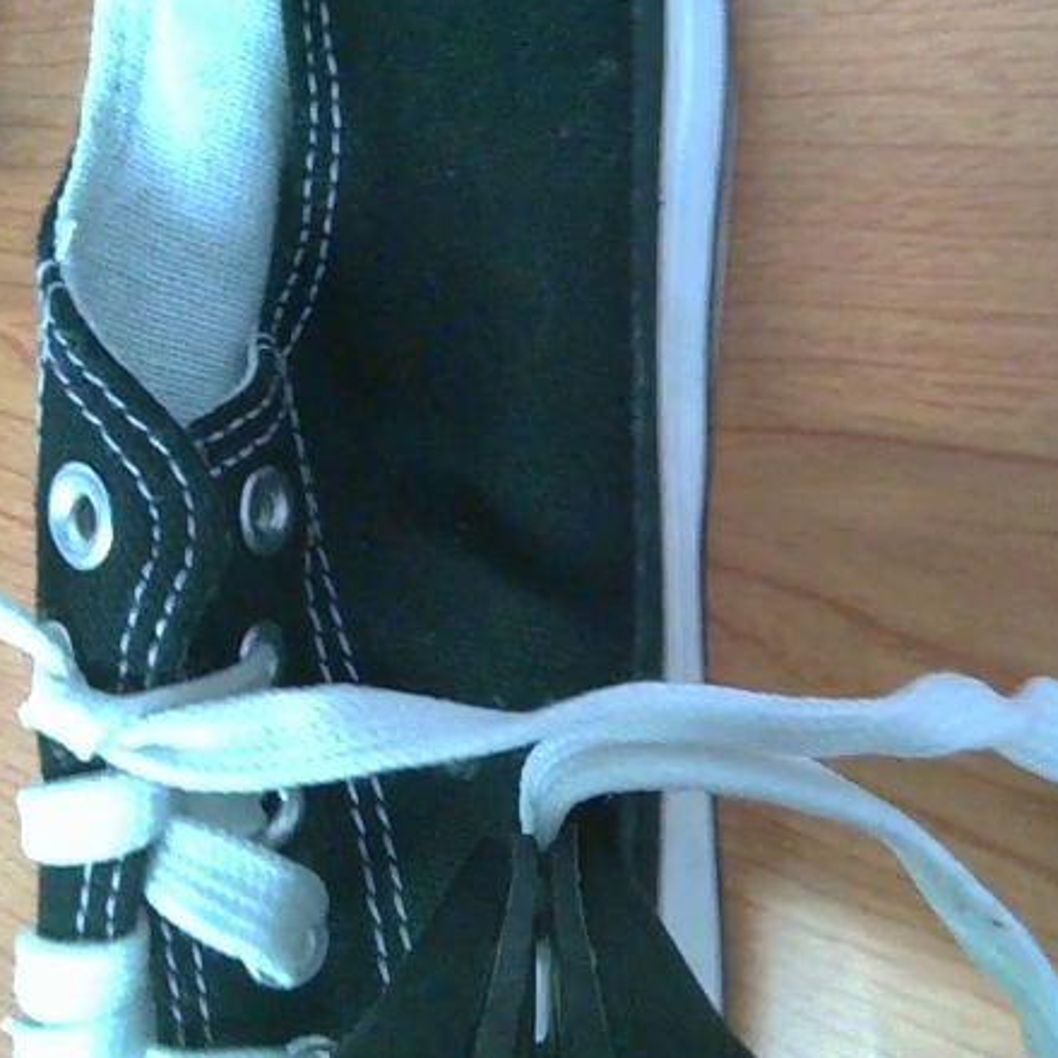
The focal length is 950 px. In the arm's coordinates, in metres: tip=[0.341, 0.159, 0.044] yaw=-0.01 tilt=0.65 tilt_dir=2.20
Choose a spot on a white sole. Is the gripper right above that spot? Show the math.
White sole: pixel (693, 143)
Where the gripper would land: (648, 815)
Error right in the image: about 0.011 m
Error up in the image: about 0.082 m
Image right, in the arm's axes = (cos(yaw), sin(yaw)) = (cos(-0.01), sin(-0.01)) = (1.000, -0.010)
Image up, in the arm's axes = (-sin(yaw), cos(yaw)) = (0.010, 1.000)
Move = error right * image right + error up * image up = 0.011 * (1.000, -0.010) + 0.082 * (0.010, 1.000) = (0.012, 0.082) m
Target = tip + move = (0.341, 0.159) + (0.012, 0.082) = (0.353, 0.241) m
Length of the move = sqrt(0.012^2 + 0.082^2) = 0.083 m
Lined up (within 0.02 m)? 0.083 >= 0.02, so no
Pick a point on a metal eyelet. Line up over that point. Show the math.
Metal eyelet: pixel (80, 515)
Where the gripper would land: (648, 815)
Error right in the image: about -0.035 m
Error up in the image: about 0.037 m
Image right, in the arm's axes = (cos(yaw), sin(yaw)) = (cos(-0.01), sin(-0.01)) = (1.000, -0.010)
Image up, in the arm's axes = (-sin(yaw), cos(yaw)) = (0.010, 1.000)
Move = error right * image right + error up * image up = -0.035 * (1.000, -0.010) + 0.037 * (0.010, 1.000) = (-0.035, 0.037) m
Target = tip + move = (0.341, 0.159) + (-0.035, 0.037) = (0.306, 0.196) m
Length of the move = sqrt((-0.035)^2 + 0.037^2) = 0.051 m
Lined up to begin with (within 0.02 m)? 0.051 >= 0.02, so no
